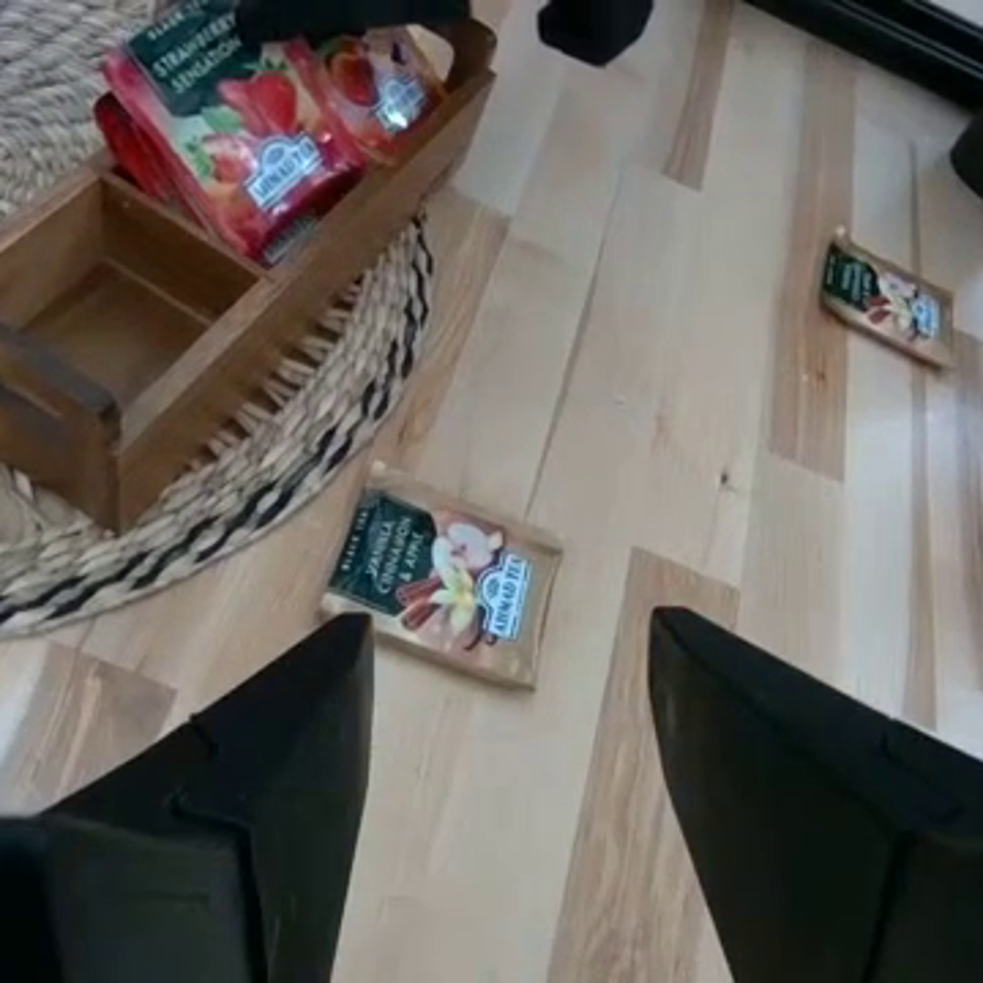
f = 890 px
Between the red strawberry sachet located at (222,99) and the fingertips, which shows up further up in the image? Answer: The red strawberry sachet located at (222,99).
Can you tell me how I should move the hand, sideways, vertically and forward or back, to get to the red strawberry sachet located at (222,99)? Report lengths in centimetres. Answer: Left by 8.2 cm, up by 8.0 cm and forward by 22.5 cm.
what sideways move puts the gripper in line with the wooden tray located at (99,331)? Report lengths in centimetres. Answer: Left by 12.6 cm.
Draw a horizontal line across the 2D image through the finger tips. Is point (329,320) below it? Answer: No.
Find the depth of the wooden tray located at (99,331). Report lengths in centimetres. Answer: ~30.1 cm.
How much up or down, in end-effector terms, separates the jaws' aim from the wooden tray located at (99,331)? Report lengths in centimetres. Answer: Up by 0.6 cm.
